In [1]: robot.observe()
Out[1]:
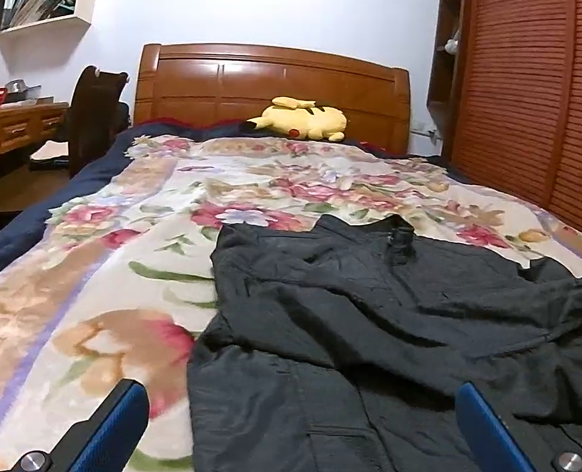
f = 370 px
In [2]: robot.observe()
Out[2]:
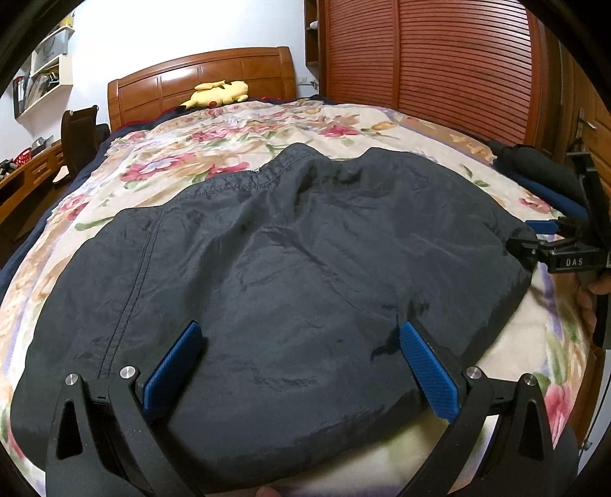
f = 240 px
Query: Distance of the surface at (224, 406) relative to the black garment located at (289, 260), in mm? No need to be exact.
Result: 102 mm
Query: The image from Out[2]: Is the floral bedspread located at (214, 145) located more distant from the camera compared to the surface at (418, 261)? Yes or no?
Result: yes
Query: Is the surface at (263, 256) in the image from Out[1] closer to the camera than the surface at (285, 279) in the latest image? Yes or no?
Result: no
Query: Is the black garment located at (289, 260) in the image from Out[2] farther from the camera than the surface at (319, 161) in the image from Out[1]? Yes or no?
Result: no
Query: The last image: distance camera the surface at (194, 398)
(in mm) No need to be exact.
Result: 83 mm
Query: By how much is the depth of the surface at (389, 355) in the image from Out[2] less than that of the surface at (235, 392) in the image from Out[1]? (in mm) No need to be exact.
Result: 147 mm
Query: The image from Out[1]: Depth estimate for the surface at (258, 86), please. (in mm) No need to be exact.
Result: 1699 mm
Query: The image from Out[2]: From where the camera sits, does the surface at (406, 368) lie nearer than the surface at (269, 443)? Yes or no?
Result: no
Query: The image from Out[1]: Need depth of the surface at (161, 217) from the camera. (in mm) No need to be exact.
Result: 635 mm
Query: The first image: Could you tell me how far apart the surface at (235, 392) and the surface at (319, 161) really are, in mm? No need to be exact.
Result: 1180 mm
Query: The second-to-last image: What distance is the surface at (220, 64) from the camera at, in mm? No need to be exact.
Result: 1648 mm
